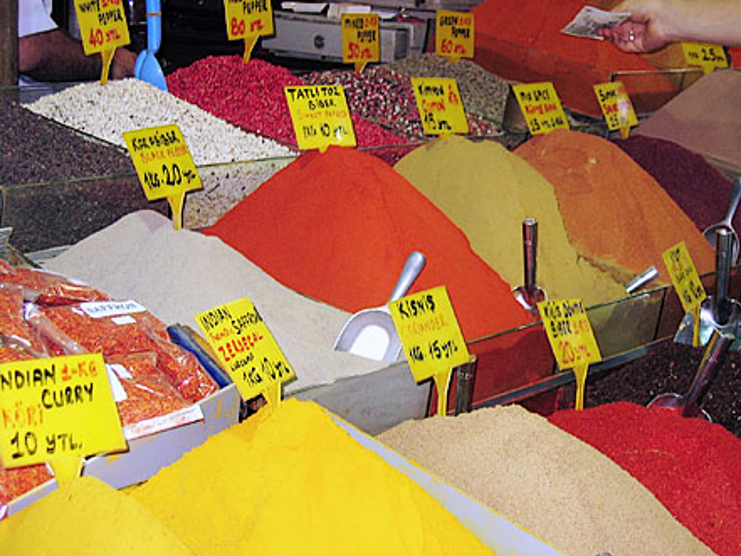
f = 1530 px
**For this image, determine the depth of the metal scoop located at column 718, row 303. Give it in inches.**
95.2 in

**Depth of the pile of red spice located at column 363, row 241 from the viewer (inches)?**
87.9 in

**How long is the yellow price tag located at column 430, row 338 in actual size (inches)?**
6.4 in

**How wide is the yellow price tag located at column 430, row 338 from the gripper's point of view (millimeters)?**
75 mm

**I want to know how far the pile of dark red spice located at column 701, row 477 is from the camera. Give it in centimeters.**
191.9 cm

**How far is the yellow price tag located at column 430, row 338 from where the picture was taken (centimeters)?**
198.5 cm

